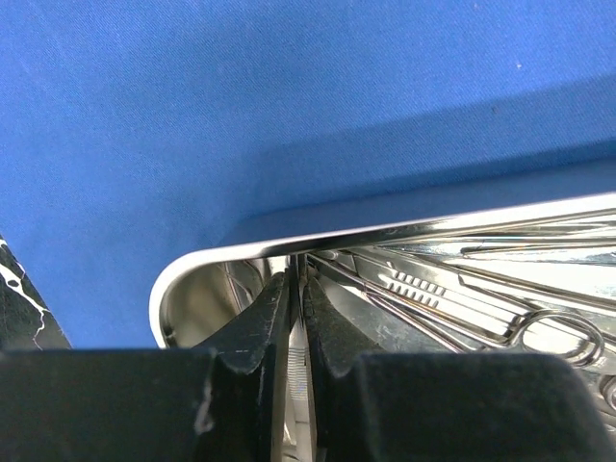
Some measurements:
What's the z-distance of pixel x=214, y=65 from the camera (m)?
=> 0.126 m
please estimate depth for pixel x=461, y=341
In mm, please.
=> 145 mm
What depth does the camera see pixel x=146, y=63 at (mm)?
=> 130 mm
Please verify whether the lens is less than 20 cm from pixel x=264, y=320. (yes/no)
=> Yes
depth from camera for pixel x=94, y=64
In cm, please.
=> 13.4 cm
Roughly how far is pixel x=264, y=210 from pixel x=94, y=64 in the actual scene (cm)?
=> 8.0 cm
